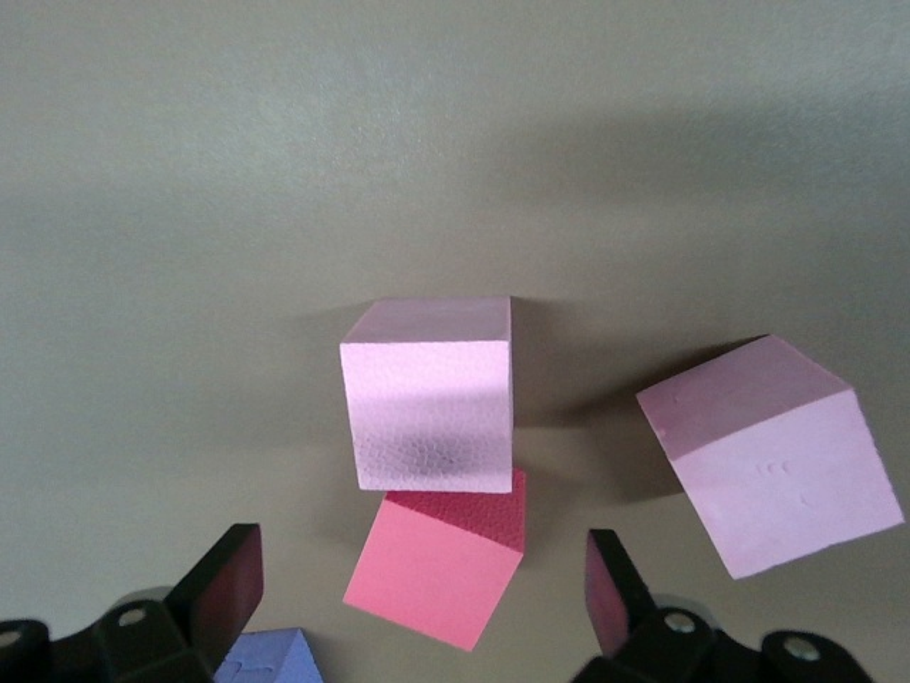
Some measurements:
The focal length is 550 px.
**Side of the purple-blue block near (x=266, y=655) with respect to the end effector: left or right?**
left

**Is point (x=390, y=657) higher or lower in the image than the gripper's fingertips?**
lower

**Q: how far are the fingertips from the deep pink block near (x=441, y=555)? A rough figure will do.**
6 centimetres

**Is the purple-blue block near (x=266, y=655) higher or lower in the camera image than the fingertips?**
lower

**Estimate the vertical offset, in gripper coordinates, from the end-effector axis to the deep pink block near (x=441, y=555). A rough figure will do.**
down by 3 centimetres

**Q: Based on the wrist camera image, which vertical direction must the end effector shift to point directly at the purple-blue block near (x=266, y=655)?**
down

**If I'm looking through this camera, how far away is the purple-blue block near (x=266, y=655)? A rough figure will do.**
31 centimetres

